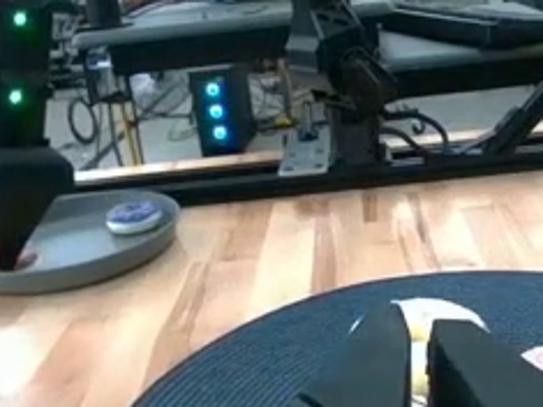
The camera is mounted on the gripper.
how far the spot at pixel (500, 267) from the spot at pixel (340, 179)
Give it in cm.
24 cm
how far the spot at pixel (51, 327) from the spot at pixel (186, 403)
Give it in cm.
15 cm
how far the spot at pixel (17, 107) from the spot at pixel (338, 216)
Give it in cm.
26 cm
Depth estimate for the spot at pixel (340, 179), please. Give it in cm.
73 cm
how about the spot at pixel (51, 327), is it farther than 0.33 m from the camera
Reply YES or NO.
YES
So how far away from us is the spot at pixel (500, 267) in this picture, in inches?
20 in
